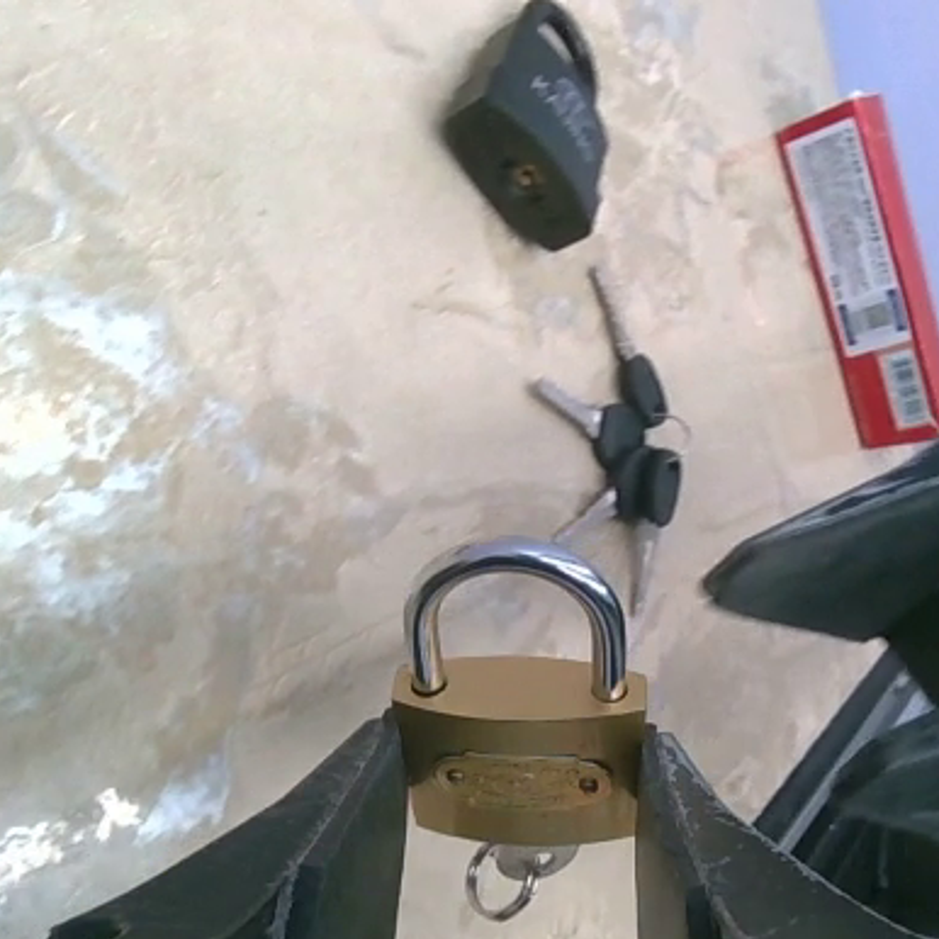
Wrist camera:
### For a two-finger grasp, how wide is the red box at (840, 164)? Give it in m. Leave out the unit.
0.057

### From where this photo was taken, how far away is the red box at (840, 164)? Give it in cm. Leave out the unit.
49.9

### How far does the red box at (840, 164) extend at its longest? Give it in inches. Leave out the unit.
7.3

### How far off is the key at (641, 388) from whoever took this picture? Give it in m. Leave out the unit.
0.359

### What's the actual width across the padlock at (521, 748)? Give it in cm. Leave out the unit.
3.6

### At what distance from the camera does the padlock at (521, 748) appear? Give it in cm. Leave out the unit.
13.4

